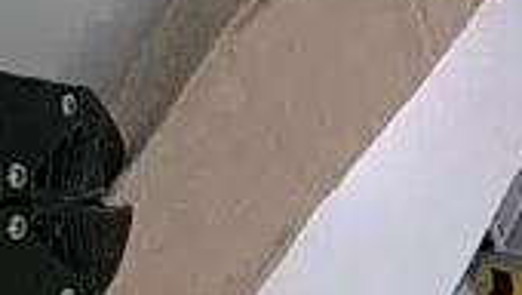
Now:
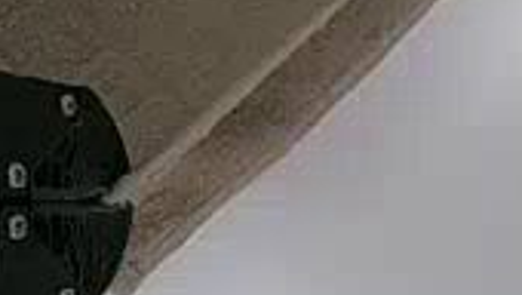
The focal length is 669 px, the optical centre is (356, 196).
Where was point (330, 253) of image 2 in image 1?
out of view
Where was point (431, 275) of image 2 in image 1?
out of view
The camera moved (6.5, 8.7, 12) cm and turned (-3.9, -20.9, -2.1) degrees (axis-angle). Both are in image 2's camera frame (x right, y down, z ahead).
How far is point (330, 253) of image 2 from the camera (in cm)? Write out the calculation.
Same point in image 1: out of view, so can't triangulate
Estimated depth ≈ 35.2 cm
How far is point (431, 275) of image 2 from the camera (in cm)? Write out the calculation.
Same point in image 1: out of view, so can't triangulate
Estimated depth ≈ 39.2 cm
